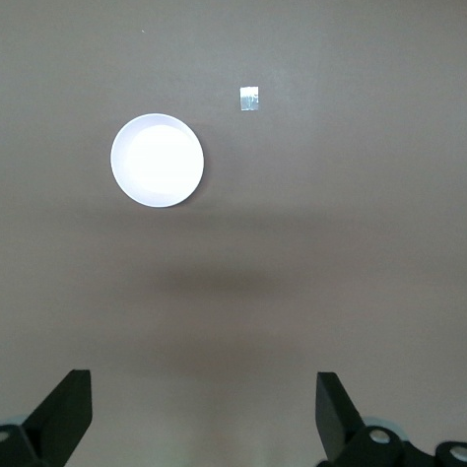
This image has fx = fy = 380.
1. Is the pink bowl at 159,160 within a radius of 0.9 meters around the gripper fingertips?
Yes.
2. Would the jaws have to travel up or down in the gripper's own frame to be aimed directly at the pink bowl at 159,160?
Up.
